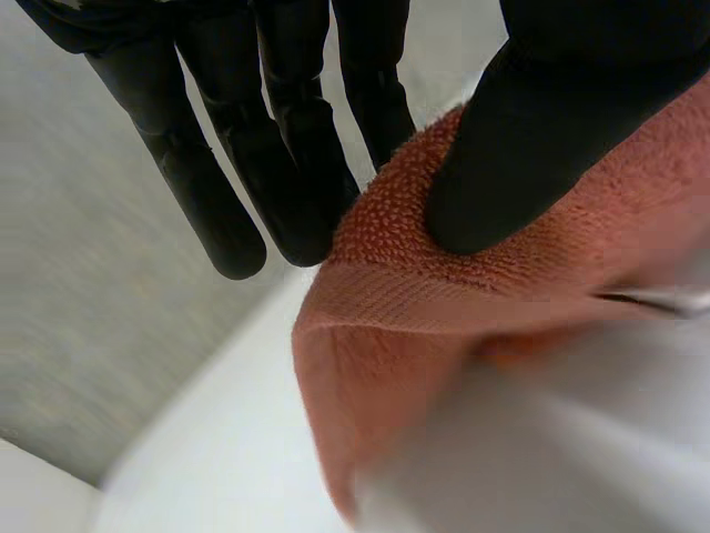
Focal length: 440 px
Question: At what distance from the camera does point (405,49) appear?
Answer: Approx. 69.5 centimeters.

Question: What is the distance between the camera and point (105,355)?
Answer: Approx. 60.3 centimeters.

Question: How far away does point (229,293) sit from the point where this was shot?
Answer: Approx. 65.4 centimeters.

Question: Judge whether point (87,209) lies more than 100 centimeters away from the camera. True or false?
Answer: False.

